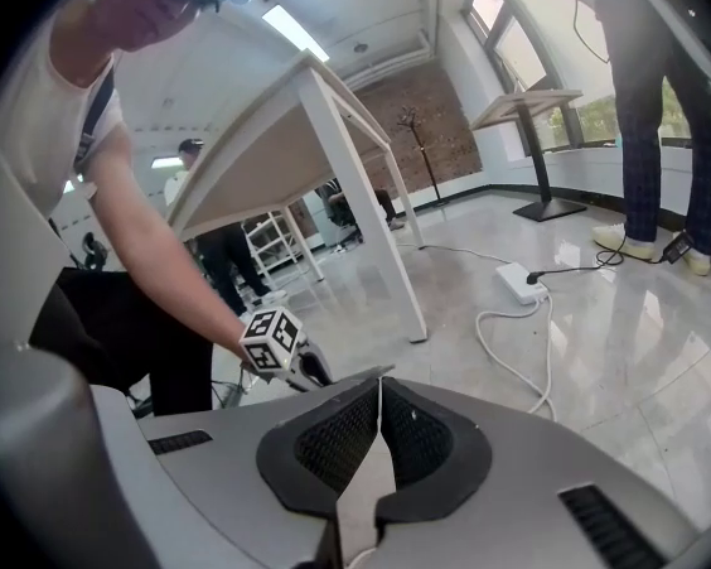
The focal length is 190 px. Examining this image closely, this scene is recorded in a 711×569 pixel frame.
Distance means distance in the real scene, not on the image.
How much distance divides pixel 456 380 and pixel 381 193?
7.688ft

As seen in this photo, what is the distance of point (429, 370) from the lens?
39.6 centimetres

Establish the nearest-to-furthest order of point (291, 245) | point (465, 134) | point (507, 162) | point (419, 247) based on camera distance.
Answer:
point (419, 247) < point (507, 162) < point (465, 134) < point (291, 245)

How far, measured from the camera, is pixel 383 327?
2.057ft

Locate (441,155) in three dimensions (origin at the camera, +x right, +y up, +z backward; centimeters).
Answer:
(134.1, 208.7, -253.4)

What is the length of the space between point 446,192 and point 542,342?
320.1 centimetres

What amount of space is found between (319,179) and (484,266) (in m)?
1.011

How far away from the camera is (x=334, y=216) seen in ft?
7.620

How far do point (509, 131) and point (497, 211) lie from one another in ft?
4.117

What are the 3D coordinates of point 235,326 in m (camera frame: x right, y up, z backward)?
(-0.209, -0.071, -0.302)

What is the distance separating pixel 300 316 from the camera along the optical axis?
1.073 metres

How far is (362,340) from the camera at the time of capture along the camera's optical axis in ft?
2.024

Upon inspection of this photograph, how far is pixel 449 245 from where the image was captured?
103.9cm

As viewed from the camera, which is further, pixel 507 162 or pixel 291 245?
pixel 291 245

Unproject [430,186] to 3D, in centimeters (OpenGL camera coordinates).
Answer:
(121.4, 164.5, -280.6)

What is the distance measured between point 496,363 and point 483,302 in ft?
0.781

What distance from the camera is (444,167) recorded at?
2.606 m

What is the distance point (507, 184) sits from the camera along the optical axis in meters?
1.837

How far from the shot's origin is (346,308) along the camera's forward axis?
897 mm

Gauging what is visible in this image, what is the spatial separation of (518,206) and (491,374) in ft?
5.142

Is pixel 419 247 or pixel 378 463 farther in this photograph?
pixel 419 247

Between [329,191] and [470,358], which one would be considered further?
[329,191]

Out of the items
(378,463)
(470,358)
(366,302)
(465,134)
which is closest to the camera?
(378,463)
